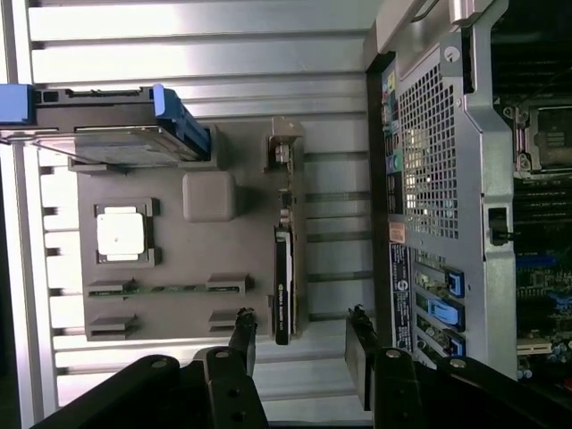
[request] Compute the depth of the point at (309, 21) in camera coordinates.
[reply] 342 mm
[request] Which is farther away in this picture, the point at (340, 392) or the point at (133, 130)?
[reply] the point at (340, 392)
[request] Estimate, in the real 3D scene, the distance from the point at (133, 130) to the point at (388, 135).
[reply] 220 mm
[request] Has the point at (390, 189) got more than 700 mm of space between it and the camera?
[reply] no
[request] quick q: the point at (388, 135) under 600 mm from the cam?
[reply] yes
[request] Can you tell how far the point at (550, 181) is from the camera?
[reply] 333 mm
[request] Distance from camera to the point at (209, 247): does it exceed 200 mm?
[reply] yes
